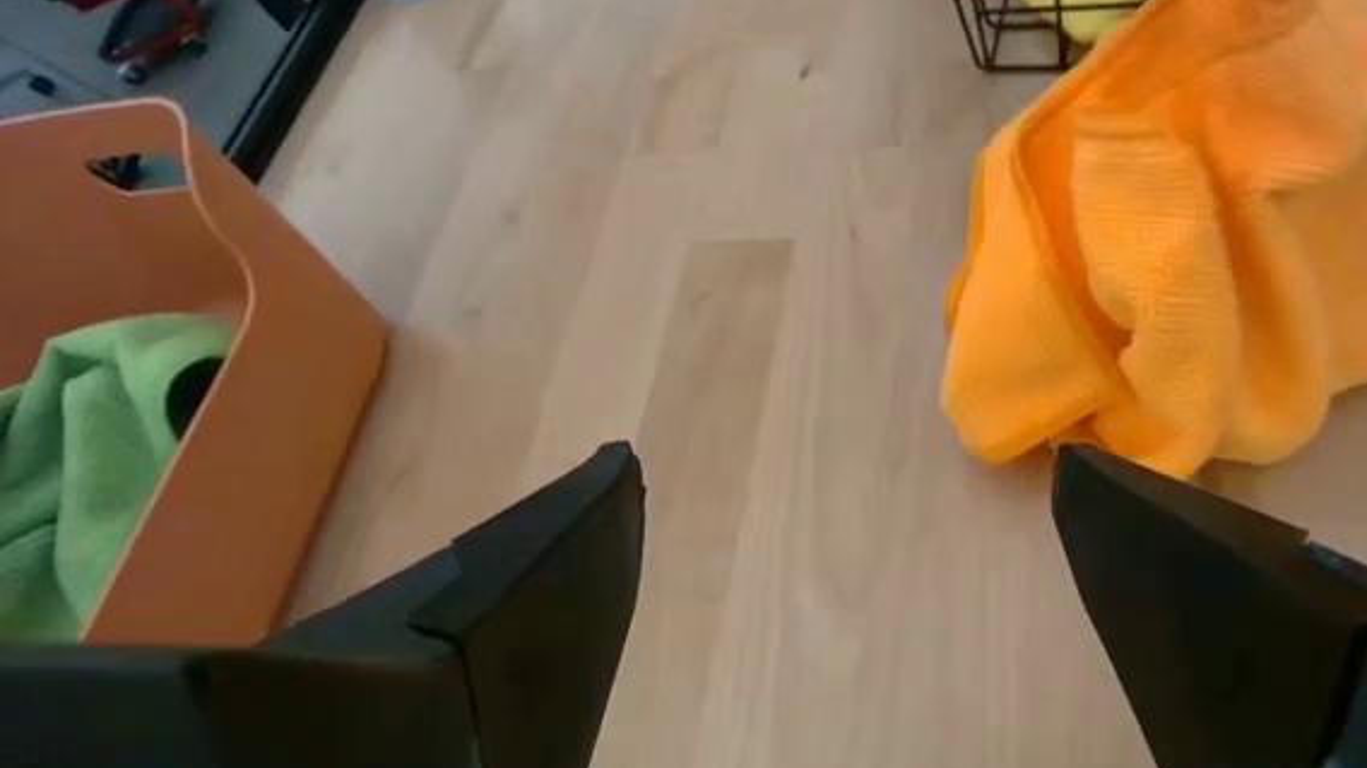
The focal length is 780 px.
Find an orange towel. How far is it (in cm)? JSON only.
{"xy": [1255, 232], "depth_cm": 18.2}
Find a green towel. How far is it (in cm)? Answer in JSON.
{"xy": [99, 412], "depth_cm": 29.0}
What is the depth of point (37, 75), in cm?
287.3
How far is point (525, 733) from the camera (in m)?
0.070
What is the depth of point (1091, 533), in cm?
9.7
